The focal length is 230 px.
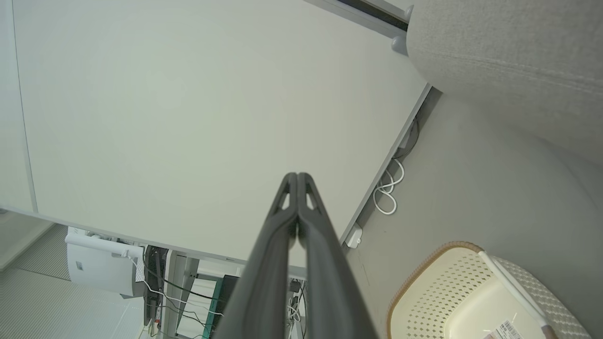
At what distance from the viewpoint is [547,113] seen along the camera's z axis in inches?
7.27

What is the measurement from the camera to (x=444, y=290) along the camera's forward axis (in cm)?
48.0

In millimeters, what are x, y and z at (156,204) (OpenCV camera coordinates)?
(-524, 130, 843)

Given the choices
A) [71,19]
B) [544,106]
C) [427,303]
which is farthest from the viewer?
[71,19]

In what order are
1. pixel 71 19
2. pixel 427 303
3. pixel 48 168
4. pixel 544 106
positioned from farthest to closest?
pixel 48 168
pixel 71 19
pixel 427 303
pixel 544 106

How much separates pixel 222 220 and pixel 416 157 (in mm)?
744

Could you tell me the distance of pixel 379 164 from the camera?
0.822m

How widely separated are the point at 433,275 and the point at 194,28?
0.812 metres

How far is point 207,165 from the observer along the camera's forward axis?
0.782 m

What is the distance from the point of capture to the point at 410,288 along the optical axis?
0.477m

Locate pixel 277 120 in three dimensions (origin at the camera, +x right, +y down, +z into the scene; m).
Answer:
(-0.067, -0.154, 0.725)

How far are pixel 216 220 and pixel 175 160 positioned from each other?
27.7 cm

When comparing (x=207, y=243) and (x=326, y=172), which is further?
(x=207, y=243)

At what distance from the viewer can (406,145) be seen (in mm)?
834

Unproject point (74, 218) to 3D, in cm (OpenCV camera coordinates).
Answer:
(-86.0, 18.9, 85.0)

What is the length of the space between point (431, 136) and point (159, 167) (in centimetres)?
90.5

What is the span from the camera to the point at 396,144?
2.592 ft

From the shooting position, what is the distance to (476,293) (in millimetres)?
465

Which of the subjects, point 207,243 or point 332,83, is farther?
point 207,243

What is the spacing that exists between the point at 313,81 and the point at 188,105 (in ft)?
1.242

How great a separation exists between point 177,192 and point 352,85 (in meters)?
0.697

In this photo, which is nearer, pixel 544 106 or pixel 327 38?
pixel 544 106

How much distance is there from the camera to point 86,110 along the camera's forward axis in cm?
66.9
